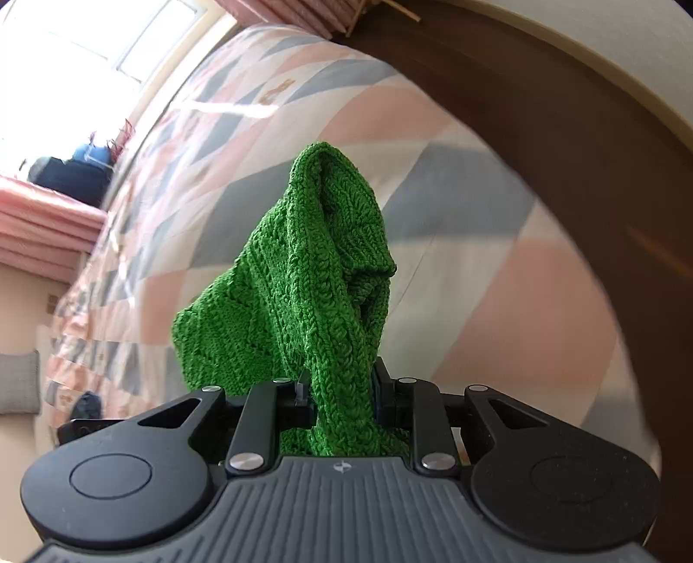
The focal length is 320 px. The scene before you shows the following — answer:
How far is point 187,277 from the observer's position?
0.42 m

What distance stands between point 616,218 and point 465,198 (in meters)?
0.70

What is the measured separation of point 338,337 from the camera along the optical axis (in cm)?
10.5

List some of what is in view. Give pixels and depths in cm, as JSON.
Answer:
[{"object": "quilt", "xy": [433, 143], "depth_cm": 28.8}]

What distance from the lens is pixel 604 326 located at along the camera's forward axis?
0.614 feet

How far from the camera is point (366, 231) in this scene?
13.2 cm

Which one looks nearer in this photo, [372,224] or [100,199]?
[372,224]

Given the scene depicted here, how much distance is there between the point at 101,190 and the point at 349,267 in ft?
7.79

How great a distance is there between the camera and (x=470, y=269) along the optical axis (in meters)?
0.24

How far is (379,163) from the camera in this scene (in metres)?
0.30

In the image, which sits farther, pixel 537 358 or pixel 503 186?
pixel 503 186

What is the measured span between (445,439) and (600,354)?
8.05 inches

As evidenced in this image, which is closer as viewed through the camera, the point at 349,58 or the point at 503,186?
the point at 503,186

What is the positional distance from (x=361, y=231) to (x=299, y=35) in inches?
26.88

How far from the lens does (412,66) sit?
1064 millimetres

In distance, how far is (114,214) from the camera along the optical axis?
985mm

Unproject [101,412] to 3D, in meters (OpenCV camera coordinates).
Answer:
(-0.764, 0.359, 0.756)

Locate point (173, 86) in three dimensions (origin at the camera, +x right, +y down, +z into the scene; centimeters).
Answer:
(-98.2, -120.6, 136.6)
